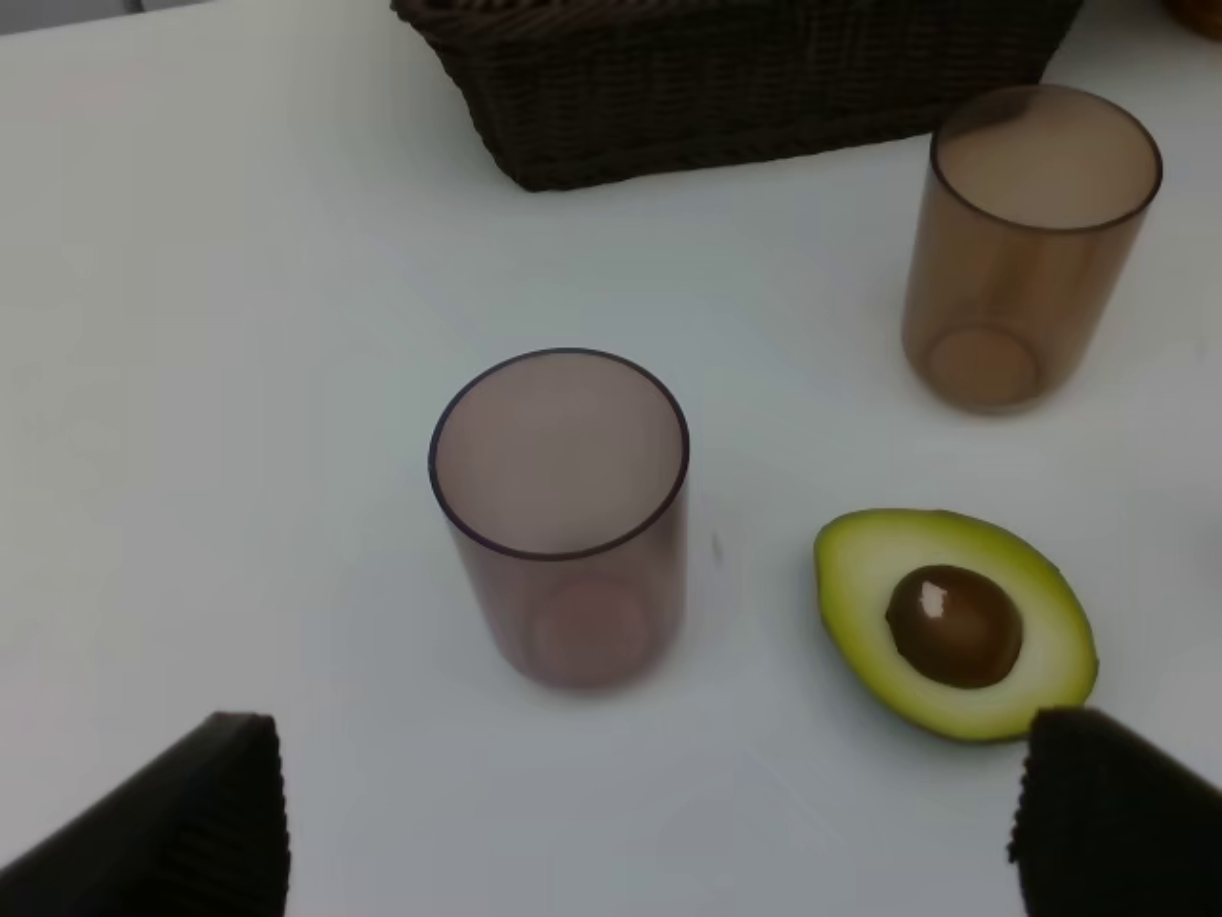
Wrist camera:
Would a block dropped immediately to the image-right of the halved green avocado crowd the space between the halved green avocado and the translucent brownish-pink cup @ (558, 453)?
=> no
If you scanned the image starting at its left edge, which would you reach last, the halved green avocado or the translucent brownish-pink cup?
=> the halved green avocado
